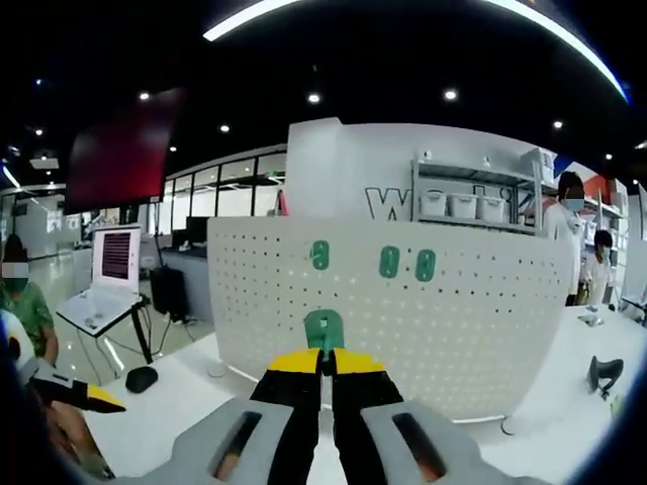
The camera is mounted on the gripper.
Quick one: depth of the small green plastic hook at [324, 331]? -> 13 cm
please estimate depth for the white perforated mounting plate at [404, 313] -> 29 cm
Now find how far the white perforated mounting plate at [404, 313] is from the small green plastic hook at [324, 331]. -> 20 cm
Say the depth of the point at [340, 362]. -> 9 cm
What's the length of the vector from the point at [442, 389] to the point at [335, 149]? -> 276 cm
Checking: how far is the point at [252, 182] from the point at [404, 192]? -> 279 cm
